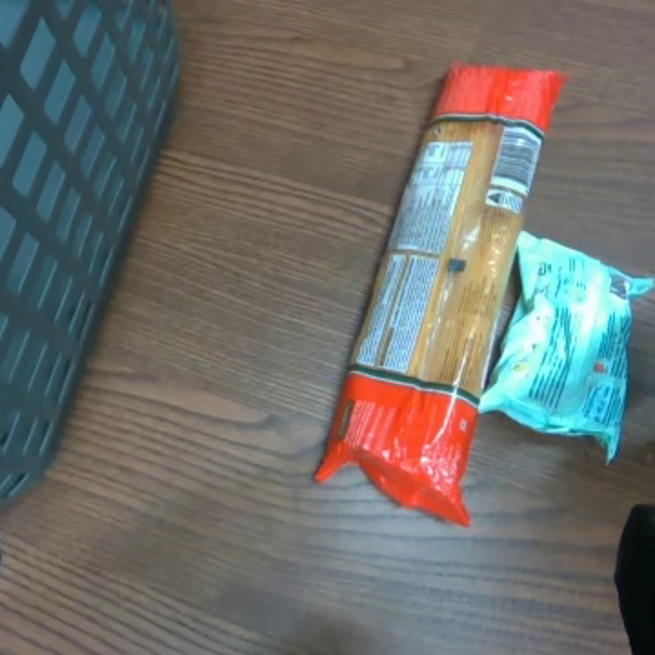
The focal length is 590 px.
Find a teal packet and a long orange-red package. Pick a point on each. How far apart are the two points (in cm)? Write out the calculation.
Teal packet: pixel (555, 390), depth ≈ 33.5 cm
Long orange-red package: pixel (413, 384), depth ≈ 33.4 cm
Offset in the image plane ≈ 8.1 cm
Depth offset = 33.5 − 33.4 = 0.1 cm
Total distance = √(offset in the image plane² + depth offset²) = √(8.1² + 0.1²) = 8.1 cm
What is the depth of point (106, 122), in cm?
30.7
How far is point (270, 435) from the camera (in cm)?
36.6
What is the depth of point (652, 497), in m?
0.343
